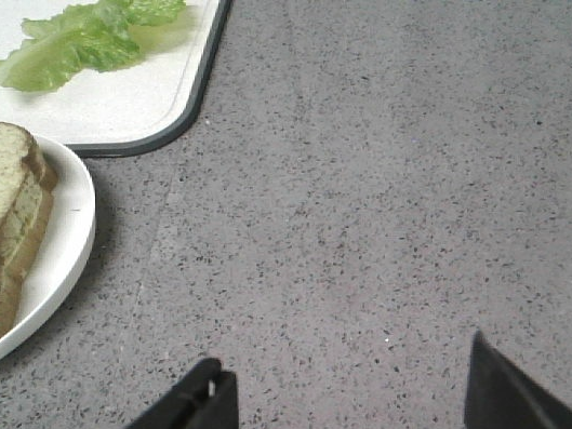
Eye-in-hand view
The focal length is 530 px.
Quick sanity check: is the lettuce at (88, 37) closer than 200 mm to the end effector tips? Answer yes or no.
No
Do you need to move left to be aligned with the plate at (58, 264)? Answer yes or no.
Yes
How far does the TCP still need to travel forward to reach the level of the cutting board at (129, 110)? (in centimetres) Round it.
28 cm
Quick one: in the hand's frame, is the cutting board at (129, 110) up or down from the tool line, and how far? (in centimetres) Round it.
Up by 3 cm
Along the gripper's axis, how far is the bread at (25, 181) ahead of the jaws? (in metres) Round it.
0.19 m
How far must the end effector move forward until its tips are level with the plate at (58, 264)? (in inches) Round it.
7 in
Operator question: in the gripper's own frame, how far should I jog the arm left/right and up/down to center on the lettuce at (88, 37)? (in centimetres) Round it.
Left by 19 cm / up by 8 cm
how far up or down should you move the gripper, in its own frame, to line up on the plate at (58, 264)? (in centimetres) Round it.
Down by 4 cm
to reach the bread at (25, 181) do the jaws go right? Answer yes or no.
No
